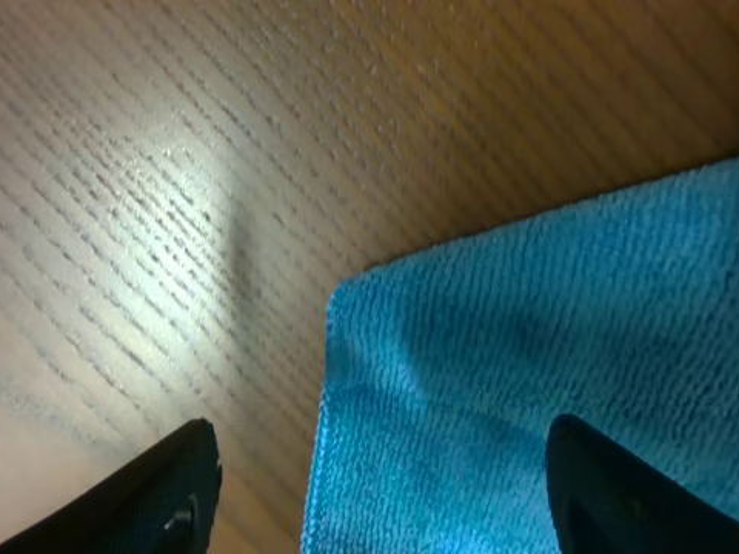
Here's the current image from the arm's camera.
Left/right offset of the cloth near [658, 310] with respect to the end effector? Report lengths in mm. Right by 61 millimeters
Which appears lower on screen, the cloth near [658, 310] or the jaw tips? The jaw tips
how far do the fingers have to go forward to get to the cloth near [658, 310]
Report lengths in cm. 2.3 centimeters
